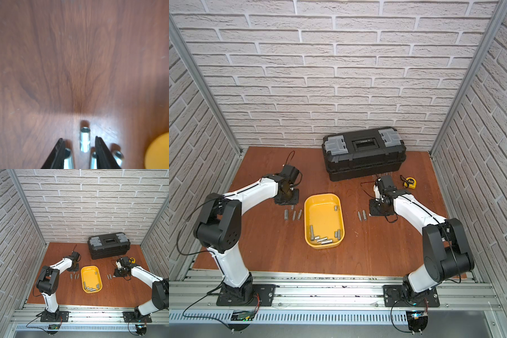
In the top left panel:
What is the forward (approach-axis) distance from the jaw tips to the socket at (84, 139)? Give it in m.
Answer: Along where the gripper points, the separation between its tips and the socket at (84, 139) is 0.020 m.
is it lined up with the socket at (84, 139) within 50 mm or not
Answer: Yes
